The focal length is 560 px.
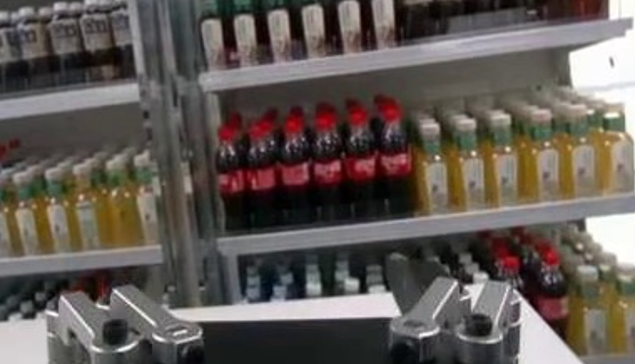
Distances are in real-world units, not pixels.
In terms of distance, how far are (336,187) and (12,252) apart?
75.5cm

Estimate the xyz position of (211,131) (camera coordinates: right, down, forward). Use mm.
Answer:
(-242, -116, 1237)

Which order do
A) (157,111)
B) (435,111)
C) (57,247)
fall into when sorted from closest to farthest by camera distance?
(157,111)
(57,247)
(435,111)

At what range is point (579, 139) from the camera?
46.03 inches

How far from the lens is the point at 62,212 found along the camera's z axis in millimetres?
1203

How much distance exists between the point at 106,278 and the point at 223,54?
622 millimetres

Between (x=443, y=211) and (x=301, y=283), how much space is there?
37.4cm

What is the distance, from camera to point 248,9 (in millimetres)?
1171

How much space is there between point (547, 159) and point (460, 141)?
0.577 feet

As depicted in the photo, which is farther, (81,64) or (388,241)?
(388,241)

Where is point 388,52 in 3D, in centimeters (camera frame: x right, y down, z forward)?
(14.2, -26.4, 113.2)

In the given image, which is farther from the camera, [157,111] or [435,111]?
[435,111]

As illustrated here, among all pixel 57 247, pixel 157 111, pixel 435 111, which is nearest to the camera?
pixel 157 111

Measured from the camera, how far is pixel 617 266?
4.006 feet

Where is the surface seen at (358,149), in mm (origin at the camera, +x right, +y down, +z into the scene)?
(83, -70, 1182)

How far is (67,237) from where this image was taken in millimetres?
1212

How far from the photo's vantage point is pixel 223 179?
46.41 inches

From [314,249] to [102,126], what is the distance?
0.678 meters

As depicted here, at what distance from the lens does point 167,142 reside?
1.068m

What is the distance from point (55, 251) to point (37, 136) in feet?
1.472

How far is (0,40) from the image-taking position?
1171mm

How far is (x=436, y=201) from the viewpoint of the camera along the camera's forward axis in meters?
1.195
